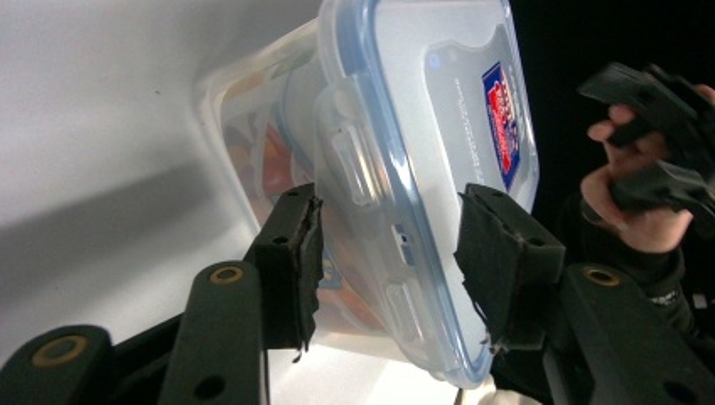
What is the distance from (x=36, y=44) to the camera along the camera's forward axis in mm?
92

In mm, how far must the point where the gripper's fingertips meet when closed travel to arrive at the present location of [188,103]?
79

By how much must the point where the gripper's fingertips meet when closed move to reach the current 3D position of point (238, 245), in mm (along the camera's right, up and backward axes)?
(-51, -8, -15)

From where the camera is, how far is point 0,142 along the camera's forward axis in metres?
0.084

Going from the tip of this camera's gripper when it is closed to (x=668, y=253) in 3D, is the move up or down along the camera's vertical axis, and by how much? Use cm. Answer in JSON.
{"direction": "down", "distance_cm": 3.5}

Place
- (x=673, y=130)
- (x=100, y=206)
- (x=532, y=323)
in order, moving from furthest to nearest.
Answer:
1. (x=673, y=130)
2. (x=100, y=206)
3. (x=532, y=323)

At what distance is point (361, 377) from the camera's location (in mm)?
171

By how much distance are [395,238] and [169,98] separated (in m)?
0.087

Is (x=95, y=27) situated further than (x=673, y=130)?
No

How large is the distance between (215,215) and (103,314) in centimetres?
4.3

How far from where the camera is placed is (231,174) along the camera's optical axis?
120 millimetres

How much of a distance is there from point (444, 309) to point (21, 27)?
4.90 inches

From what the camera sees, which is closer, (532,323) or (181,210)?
(532,323)

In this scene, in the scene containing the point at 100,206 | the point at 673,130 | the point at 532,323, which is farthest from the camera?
the point at 673,130

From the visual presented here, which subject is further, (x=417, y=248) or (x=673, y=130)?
(x=673, y=130)

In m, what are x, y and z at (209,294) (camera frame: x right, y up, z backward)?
(-0.025, -0.015, -0.062)

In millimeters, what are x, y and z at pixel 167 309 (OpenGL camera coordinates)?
(-56, -31, -107)

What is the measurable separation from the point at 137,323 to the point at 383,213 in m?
0.075

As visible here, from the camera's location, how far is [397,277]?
0.089 metres

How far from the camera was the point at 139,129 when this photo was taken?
0.109 meters

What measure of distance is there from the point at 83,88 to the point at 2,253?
46 millimetres

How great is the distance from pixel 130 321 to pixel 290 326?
5.4cm

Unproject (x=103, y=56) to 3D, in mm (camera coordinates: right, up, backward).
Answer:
(-73, 42, -104)

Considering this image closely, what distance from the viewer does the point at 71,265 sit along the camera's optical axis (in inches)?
3.56

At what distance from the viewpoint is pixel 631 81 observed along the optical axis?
0.798ft

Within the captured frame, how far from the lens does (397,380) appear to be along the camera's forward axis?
0.194 metres

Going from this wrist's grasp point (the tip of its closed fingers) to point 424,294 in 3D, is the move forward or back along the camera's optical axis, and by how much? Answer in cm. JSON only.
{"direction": "back", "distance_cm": 2.6}
